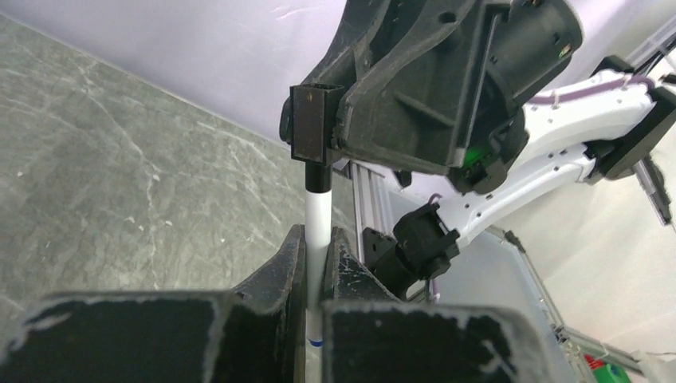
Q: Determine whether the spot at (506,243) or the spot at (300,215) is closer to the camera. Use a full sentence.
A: Comparing how far the spot at (506,243) and the spot at (300,215) are from the camera, the nearer is the spot at (300,215).
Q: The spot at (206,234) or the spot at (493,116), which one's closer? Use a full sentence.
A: Measured from the camera, the closer of the spot at (493,116) and the spot at (206,234) is the spot at (493,116).
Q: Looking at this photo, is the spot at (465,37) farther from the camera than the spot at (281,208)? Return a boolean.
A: false
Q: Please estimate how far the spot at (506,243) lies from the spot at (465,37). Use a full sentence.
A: Going straight from the spot at (506,243) to the spot at (465,37) covers 89.7 cm.
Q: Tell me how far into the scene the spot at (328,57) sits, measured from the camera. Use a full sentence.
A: Measured from the camera, the spot at (328,57) is 13.0 cm away.
